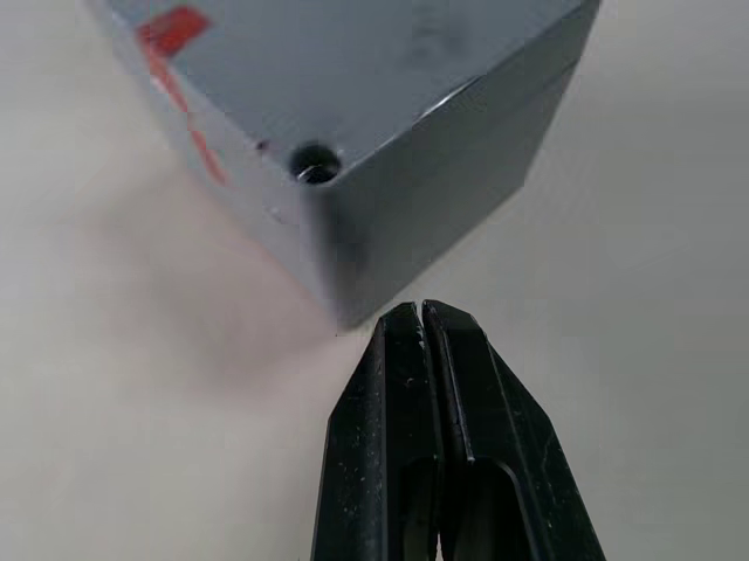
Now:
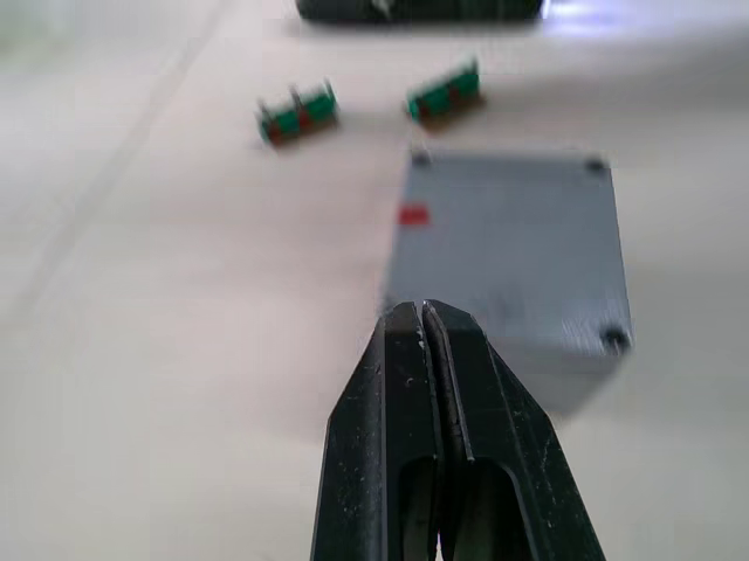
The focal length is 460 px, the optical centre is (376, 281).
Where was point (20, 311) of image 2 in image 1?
out of view
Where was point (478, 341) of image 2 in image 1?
on the gripper
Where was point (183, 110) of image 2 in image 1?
out of view
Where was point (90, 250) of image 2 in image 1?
out of view
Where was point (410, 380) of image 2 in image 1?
on the gripper
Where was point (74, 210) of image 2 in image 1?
out of view
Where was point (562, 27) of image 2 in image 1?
out of view
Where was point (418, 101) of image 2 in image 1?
out of view
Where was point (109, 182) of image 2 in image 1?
out of view
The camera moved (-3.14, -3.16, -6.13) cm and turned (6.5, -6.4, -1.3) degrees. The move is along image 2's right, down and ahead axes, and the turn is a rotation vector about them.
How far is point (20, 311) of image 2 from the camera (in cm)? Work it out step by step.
In image 1: out of view, so can't triangulate
Depth by eye: about 22.6 cm
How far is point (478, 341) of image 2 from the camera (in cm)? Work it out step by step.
In image 1: it moves with the camera, so can't triangulate
Depth by eye: about 7.4 cm
